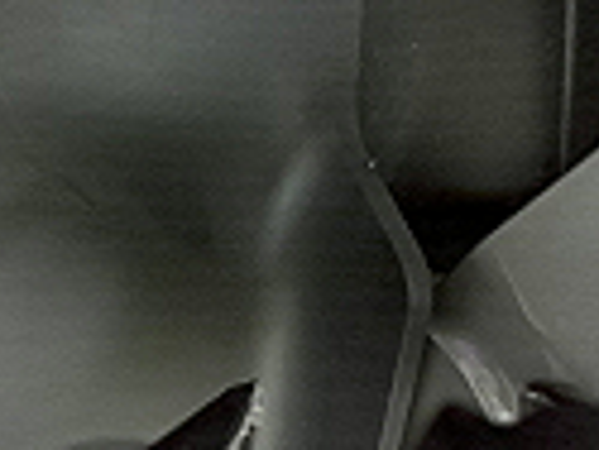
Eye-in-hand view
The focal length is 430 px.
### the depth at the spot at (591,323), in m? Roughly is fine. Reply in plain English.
The spot at (591,323) appears at a camera distance of 0.12 m.

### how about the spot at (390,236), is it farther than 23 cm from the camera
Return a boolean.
False

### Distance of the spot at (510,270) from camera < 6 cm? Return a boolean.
False

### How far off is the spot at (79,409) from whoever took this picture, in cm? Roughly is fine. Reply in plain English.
The range from the camera to the spot at (79,409) is 14 cm.

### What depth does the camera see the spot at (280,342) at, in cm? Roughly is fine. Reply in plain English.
In this image, the depth of the spot at (280,342) is roughly 17 cm.

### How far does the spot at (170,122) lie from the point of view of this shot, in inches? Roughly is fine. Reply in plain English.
From where the picture was taken, the spot at (170,122) is about 5 in away.

